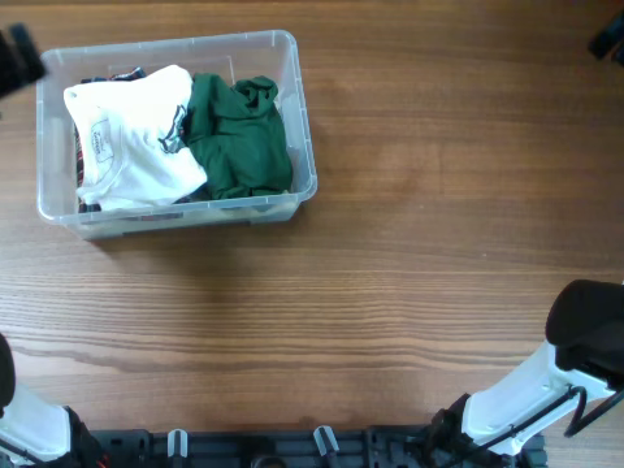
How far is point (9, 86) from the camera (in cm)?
64.2
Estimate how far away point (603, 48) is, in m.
0.621
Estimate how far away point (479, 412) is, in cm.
65.9
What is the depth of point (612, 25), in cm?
61.0
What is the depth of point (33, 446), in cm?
60.8
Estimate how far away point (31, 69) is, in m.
0.656
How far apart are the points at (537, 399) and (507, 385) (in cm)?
4.9
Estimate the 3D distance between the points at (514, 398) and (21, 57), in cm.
63.0
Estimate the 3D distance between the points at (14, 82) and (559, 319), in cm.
58.7
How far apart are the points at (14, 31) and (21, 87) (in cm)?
6.3
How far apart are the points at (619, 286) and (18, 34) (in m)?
0.622
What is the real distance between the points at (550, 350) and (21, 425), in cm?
49.5
